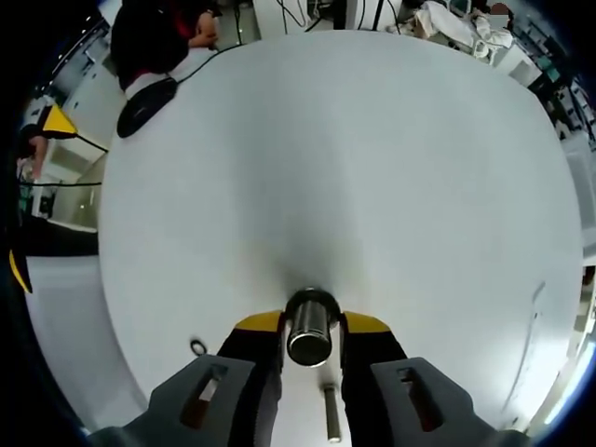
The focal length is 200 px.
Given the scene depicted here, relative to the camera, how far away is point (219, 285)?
13.7 cm

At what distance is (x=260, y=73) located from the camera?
161mm

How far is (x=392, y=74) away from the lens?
0.506 feet

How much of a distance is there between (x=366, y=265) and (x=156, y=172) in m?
0.212

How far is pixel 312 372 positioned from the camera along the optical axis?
124mm

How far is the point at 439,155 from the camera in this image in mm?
141

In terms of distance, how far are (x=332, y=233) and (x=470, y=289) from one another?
0.456ft

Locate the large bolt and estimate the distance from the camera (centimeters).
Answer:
[311,341], 7.1 centimeters

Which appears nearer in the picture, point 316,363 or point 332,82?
point 316,363

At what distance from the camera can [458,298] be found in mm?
124

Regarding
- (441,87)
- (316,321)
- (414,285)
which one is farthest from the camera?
(441,87)

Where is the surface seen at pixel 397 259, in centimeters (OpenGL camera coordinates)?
(6.7, -2.3, -13.3)

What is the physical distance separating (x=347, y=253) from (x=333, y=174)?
0.059 m

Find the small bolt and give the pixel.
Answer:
(331, 412)

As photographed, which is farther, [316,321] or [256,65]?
[256,65]

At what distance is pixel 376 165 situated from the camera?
142 mm

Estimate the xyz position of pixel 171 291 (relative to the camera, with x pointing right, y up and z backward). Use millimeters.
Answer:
(-117, -55, -138)

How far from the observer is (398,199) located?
0.138 m

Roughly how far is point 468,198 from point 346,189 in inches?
4.73
